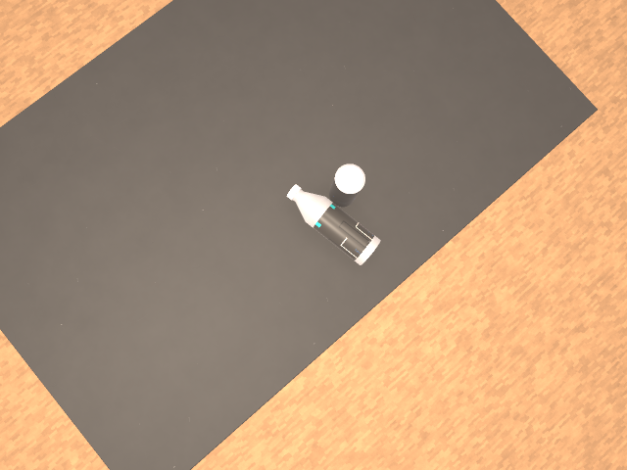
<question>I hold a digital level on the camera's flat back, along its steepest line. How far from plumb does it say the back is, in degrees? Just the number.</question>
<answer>83</answer>
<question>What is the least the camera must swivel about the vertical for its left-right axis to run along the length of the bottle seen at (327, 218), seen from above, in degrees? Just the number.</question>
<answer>39</answer>
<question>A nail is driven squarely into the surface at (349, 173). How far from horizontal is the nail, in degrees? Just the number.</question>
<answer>90</answer>
